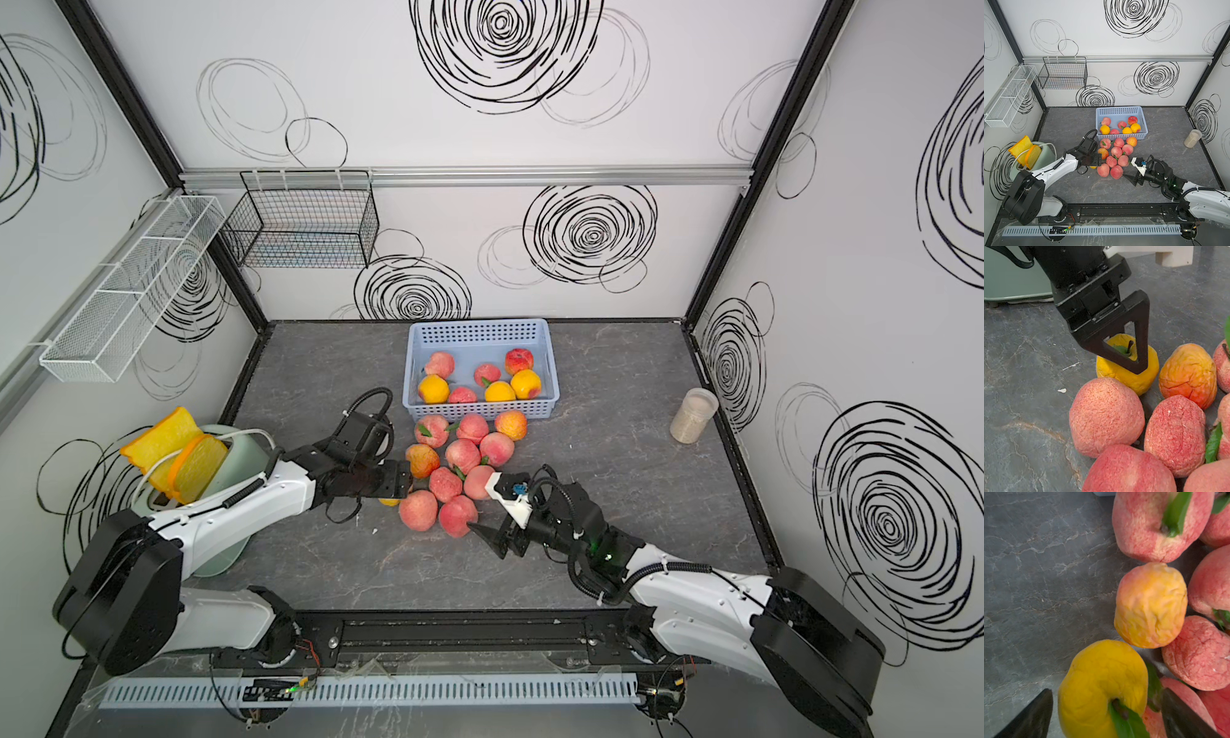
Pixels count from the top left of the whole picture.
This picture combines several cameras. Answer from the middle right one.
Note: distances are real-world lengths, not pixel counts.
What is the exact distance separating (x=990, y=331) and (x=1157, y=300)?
0.984ft

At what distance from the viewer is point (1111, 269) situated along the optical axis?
195 millimetres

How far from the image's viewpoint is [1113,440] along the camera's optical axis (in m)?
0.22

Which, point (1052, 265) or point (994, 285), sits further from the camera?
point (994, 285)

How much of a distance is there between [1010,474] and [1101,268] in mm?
200

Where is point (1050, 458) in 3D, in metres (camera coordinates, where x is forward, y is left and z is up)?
(0.260, 0.055, -0.086)

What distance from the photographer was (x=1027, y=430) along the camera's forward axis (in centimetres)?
28.9

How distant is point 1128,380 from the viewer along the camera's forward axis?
268mm

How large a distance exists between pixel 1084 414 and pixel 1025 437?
0.314 feet

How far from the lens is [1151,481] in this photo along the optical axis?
167 millimetres

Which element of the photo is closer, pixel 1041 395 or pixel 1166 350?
pixel 1041 395

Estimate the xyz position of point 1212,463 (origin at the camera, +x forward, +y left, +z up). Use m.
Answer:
(0.180, -0.082, -0.068)

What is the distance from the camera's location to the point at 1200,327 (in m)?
0.40

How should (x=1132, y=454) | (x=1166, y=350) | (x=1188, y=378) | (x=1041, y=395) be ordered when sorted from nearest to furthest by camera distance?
(x=1132, y=454) < (x=1188, y=378) < (x=1041, y=395) < (x=1166, y=350)

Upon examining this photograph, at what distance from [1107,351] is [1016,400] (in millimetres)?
159

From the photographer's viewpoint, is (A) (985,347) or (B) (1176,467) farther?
(A) (985,347)

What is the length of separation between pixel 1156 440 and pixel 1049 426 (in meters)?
0.13

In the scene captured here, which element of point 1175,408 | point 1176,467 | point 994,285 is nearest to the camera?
point 1176,467

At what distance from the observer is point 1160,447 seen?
0.21 m

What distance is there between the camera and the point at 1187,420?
0.22m

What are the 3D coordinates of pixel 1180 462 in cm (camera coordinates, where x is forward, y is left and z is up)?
(20.4, -6.4, -7.5)

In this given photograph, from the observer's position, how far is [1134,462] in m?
0.18

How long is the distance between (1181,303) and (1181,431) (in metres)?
0.32
